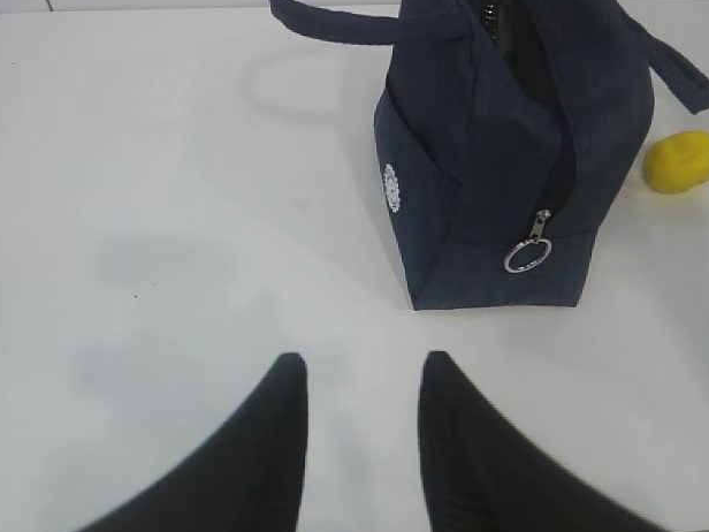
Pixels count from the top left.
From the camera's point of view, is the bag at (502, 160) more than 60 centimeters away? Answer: no
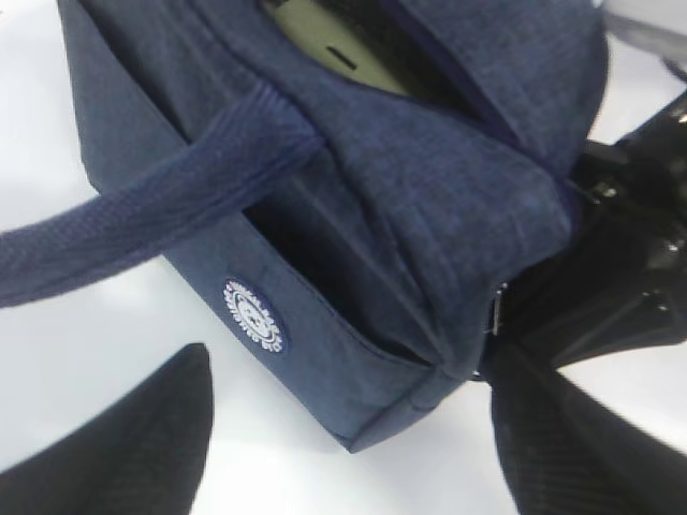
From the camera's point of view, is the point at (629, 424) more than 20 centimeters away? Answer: no
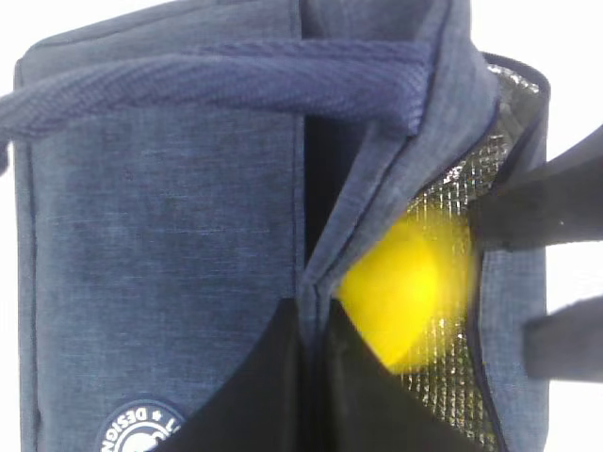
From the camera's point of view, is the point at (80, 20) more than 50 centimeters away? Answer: no
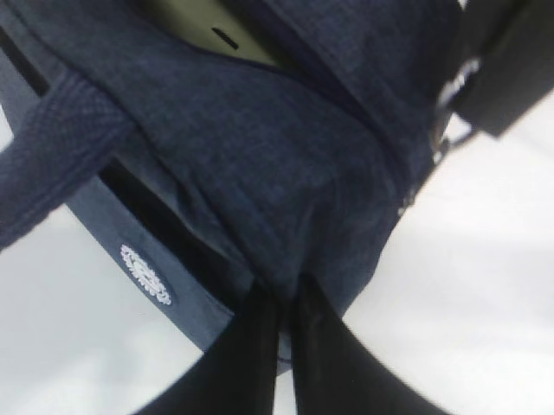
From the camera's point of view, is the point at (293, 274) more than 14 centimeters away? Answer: no
